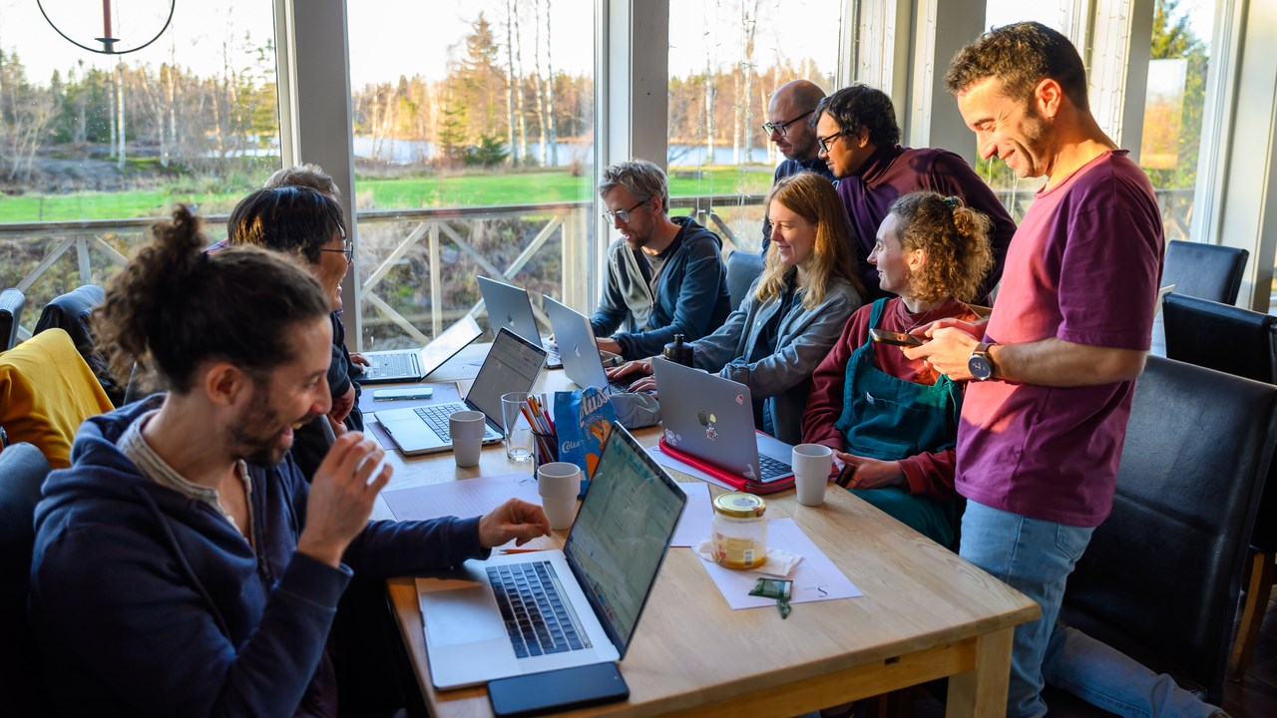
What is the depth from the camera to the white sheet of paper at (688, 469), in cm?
189.7
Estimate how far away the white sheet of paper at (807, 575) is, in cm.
139.9
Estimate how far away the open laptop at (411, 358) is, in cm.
288.5
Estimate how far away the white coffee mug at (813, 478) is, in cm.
169.5
